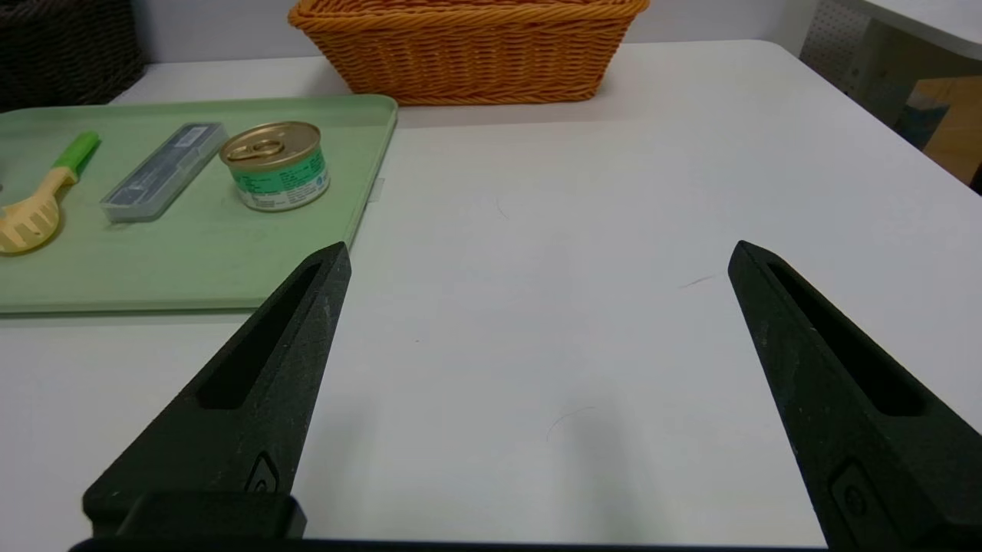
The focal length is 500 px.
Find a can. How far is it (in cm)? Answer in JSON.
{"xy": [275, 165], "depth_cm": 31.2}
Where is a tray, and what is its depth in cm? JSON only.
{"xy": [192, 261], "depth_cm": 30.0}
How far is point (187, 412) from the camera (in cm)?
7.1
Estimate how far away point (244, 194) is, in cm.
33.0
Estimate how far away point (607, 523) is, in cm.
17.8
